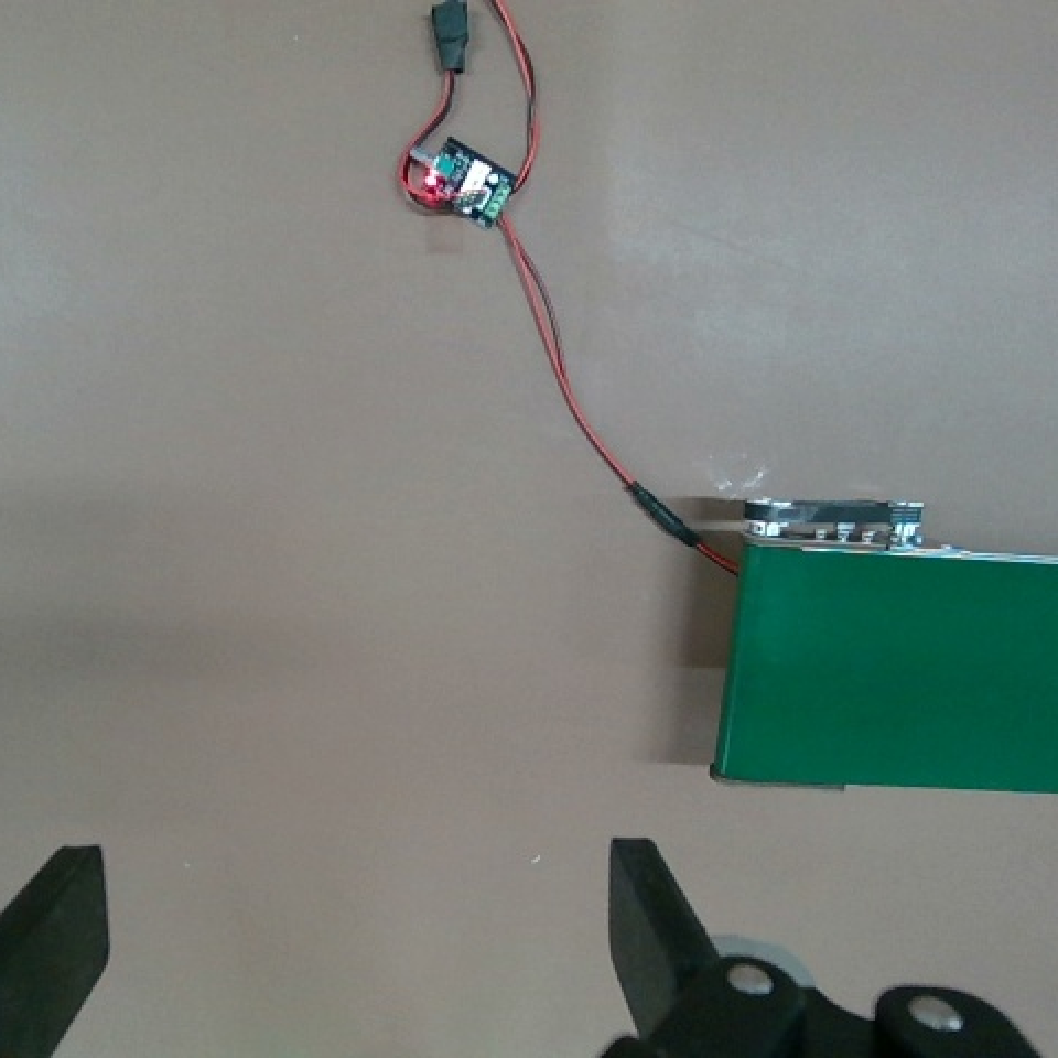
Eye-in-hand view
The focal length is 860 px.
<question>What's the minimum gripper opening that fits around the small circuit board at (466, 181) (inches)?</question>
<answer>1.9 inches</answer>
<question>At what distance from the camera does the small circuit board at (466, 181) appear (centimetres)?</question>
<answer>51.4 centimetres</answer>
